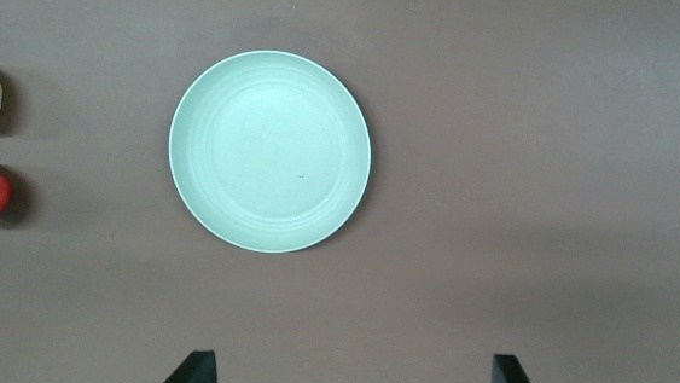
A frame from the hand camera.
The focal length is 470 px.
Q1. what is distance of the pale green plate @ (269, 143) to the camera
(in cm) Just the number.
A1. 54.0

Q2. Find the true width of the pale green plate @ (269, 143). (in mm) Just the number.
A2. 227

